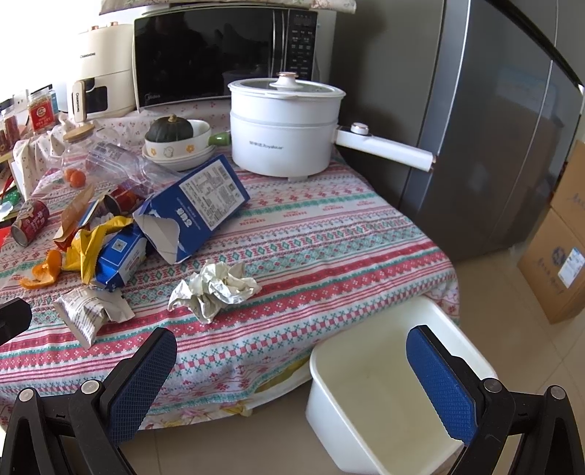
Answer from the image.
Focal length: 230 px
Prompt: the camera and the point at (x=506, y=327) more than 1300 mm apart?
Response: no

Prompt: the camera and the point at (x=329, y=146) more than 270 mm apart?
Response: yes

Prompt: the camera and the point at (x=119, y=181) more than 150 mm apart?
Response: yes

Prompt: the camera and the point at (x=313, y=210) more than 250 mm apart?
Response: yes

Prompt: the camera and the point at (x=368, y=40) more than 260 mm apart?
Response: yes

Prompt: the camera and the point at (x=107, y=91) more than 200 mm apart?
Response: yes

